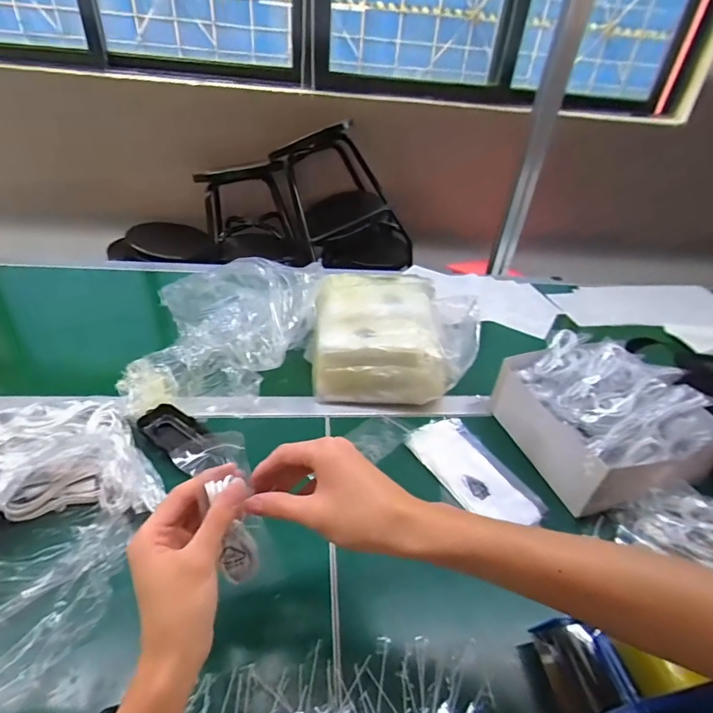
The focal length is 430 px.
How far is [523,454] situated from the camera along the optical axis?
0.59 meters

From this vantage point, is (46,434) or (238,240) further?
(238,240)

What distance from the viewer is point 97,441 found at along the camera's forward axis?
1.569 feet

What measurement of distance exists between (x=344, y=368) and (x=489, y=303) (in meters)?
0.59

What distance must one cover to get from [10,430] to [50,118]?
2.13m

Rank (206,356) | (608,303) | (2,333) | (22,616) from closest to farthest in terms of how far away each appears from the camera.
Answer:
1. (22,616)
2. (206,356)
3. (608,303)
4. (2,333)

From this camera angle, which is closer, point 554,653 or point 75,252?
point 554,653

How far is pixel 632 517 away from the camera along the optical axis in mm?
488

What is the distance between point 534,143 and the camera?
2.883 feet

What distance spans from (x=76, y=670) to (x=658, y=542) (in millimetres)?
580

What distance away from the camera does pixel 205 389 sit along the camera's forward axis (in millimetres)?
592

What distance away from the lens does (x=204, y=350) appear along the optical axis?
0.62 meters

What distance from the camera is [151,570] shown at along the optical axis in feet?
0.98

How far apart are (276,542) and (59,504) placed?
246mm

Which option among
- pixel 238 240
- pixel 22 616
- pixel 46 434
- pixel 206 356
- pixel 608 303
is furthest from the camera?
pixel 238 240

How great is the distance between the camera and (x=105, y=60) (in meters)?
1.49

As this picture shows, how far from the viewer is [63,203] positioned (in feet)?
7.05

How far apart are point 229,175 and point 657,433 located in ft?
4.70

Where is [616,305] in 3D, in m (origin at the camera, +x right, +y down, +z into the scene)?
(0.680, -0.134, 1.121)

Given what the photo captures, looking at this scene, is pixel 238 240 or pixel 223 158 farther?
pixel 223 158

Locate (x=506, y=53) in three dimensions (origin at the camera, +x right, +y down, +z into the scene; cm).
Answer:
(58.4, -117.8, 166.8)

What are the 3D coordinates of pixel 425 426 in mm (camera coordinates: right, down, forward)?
(96, 98, 596)

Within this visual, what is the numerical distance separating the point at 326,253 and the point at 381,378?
3.780 ft
